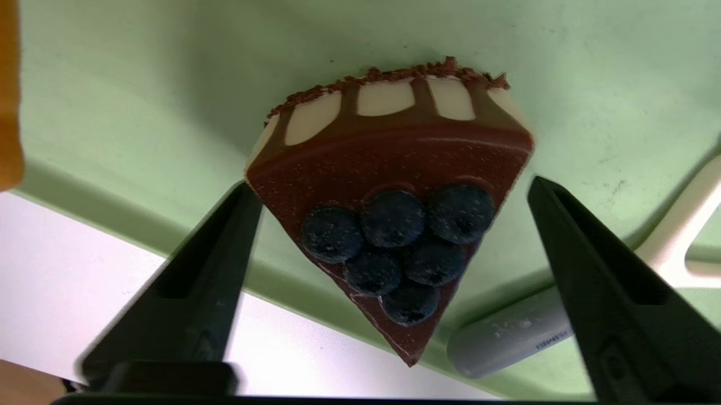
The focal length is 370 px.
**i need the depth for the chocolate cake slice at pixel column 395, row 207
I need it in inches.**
That's 3.4 inches.

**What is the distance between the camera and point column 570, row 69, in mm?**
Depth: 116 millimeters.

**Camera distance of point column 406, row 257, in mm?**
I'd estimate 96 millimeters.

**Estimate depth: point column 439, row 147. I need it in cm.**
Depth: 8.3 centimeters.

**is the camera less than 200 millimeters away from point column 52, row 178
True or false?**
True

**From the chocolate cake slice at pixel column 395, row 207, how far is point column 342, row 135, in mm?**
I'd say 21 millimeters.

